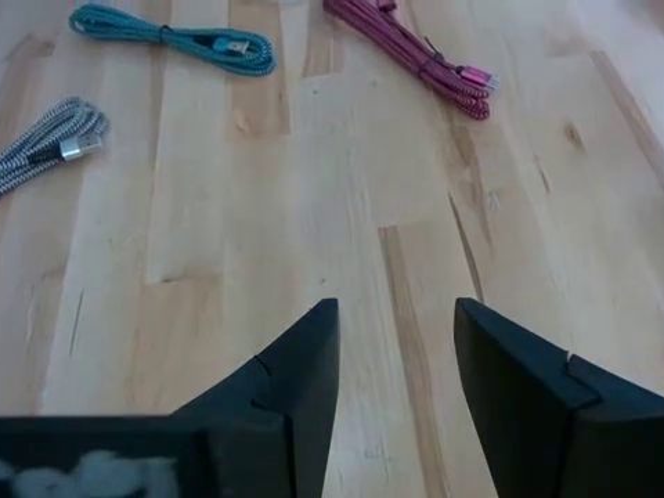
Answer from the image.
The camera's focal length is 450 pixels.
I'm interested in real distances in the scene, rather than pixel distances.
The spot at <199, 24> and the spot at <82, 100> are 0.108 m apart.
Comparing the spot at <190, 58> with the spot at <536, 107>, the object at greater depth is the spot at <190, 58>.
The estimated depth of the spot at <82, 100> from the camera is 0.314 m.
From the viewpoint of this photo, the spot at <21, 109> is 0.333 m away.
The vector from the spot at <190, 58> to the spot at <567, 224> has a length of 0.284 m.
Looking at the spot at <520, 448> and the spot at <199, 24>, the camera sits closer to the spot at <520, 448>.
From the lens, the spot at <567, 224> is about 0.238 m away.
